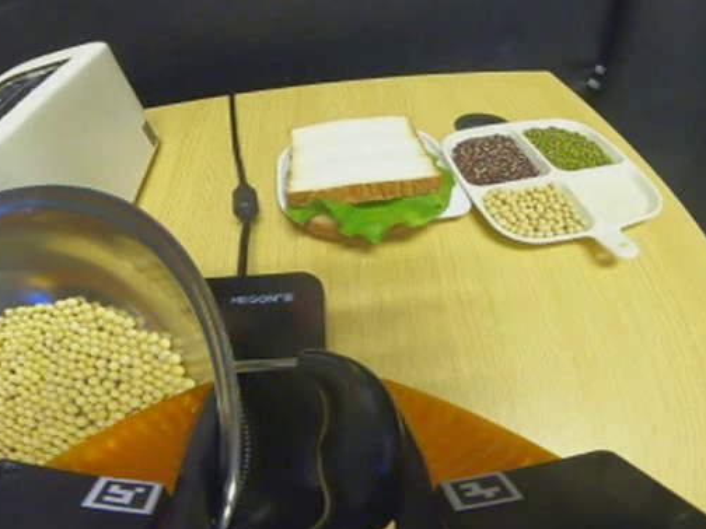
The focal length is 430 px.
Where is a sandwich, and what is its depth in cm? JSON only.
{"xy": [370, 185], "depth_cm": 25.3}
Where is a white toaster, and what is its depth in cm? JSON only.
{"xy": [52, 129], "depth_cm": 22.8}
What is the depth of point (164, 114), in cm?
44.3
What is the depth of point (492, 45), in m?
0.49
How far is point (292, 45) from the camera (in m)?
0.50
